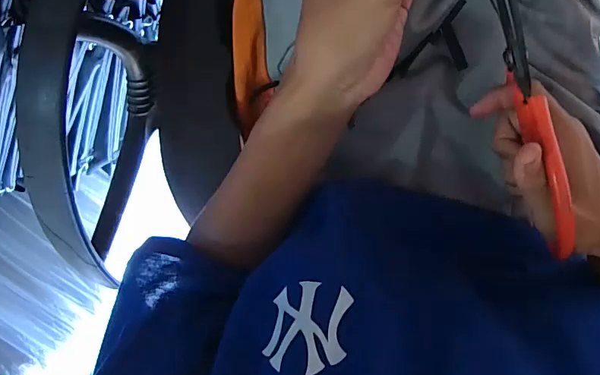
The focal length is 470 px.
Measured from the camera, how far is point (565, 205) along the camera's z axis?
8.11 inches

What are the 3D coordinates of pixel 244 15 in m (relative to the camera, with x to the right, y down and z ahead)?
(-0.048, -0.134, 0.353)

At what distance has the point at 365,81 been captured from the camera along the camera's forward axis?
9.31 inches

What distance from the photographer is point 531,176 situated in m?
0.207

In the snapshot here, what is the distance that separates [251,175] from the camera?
0.922 feet

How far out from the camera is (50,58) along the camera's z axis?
0.980 ft

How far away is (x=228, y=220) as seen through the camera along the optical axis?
30.5 cm

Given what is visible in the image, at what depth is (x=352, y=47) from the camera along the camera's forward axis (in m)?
0.214

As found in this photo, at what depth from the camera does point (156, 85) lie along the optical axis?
48.0 centimetres

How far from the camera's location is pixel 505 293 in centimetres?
25.3
